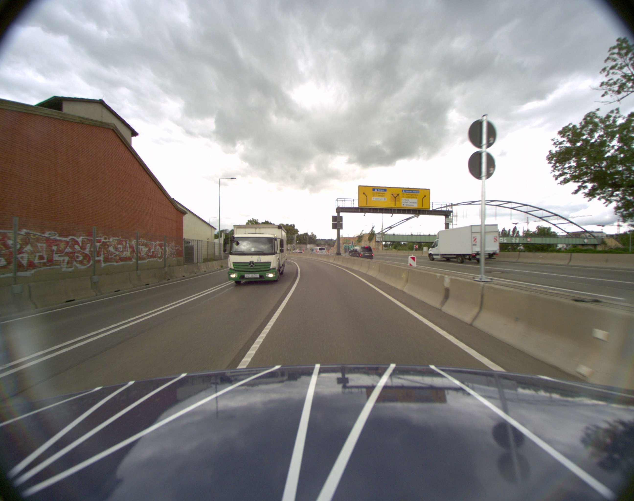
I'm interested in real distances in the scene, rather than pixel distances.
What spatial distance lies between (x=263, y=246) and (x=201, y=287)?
3740 millimetres

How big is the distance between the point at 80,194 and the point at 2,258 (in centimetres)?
417

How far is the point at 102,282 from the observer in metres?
9.64

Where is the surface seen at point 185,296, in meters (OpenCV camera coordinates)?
(-5.52, 1.78, 9.24)

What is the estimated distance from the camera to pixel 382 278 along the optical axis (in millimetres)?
10244

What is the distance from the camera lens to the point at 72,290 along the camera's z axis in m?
8.39

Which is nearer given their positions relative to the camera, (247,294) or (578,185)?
(247,294)

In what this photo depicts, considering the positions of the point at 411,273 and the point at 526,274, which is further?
the point at 526,274

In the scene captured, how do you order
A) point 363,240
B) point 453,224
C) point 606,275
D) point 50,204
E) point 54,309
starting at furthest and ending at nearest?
point 363,240
point 453,224
point 606,275
point 50,204
point 54,309

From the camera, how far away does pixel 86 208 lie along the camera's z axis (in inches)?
427

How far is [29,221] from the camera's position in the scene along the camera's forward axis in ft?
27.5

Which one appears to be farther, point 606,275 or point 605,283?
point 606,275

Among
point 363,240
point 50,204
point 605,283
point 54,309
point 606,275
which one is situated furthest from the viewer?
point 363,240

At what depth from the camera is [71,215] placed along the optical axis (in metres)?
10.1

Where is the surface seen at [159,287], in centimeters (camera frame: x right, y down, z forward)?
(-871, 186, 1219)

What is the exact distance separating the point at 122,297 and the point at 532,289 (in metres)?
16.2

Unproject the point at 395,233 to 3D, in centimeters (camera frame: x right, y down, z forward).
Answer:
(2324, -582, 6689)

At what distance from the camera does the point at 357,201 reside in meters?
25.6

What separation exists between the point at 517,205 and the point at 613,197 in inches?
2782

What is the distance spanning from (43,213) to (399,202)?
2701 cm

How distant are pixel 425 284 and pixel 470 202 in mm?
85334

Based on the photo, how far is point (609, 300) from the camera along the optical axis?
6.16 metres

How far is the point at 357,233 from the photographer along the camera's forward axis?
64.9 m
